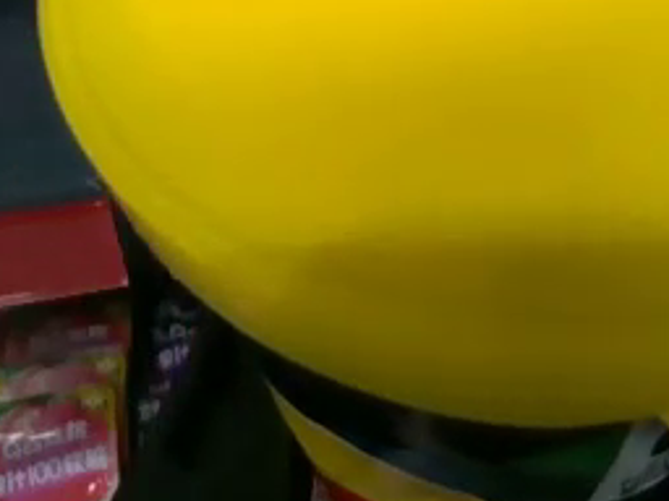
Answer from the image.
Query: Okay, point 40,121 versus point 74,442: which one's closer to the camera?
Result: Looks like point 40,121.
Query: Depth reading at point 84,491 in centimeters?
Result: Estimated at 67.9 centimeters.
Query: What distance is point 95,210 from the camera at in centimeters?
Result: 34.5 centimeters or so.
Query: How far away from the viewer does point 69,450 sit in centimeters?
Result: The camera is 69.1 centimeters from point 69,450.
